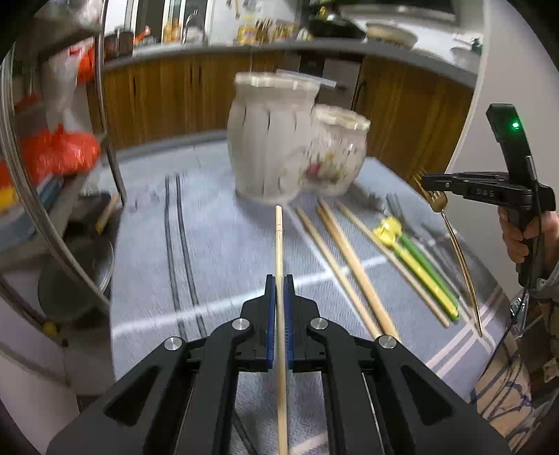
The estimated depth of point (123,95) from the camera is 97 cm.
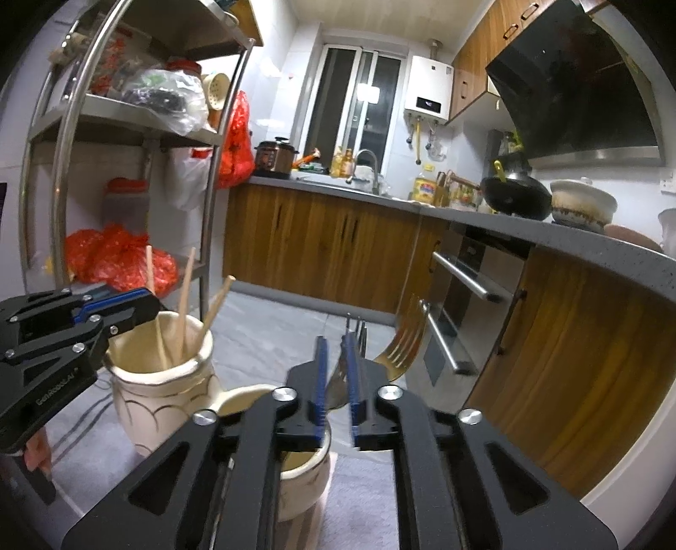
The estimated depth of point (560,284) from the camera is 32 cm.
